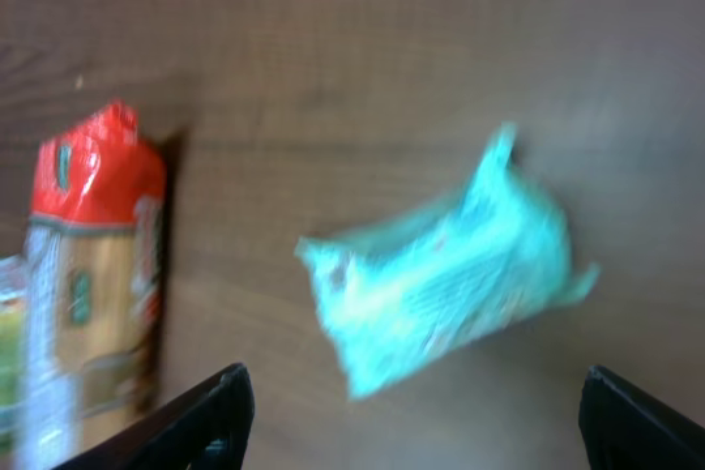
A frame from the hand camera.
left/right shift for the crinkled teal-green packet = 0.5 cm to the right
the crinkled teal-green packet offset from the jaw tips along pointing direction = 9.2 cm
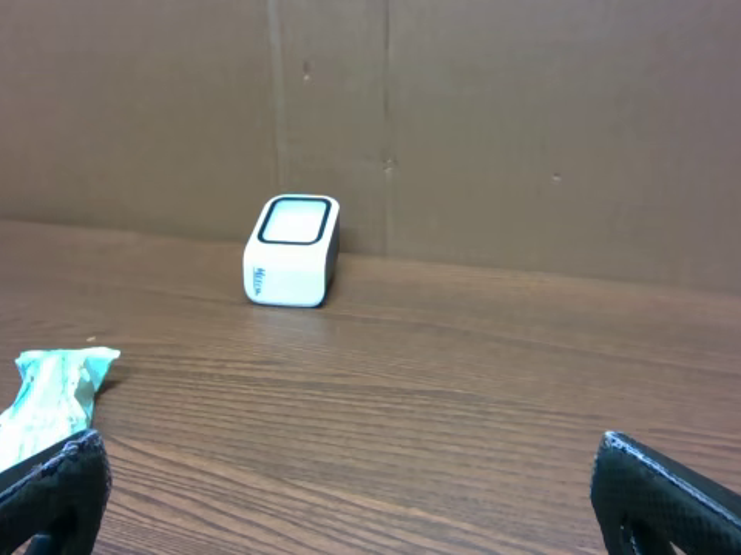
left/right shift for the packet = 21.0 cm to the left
the packet offset from the jaw tips along pointing direction = 20.2 cm
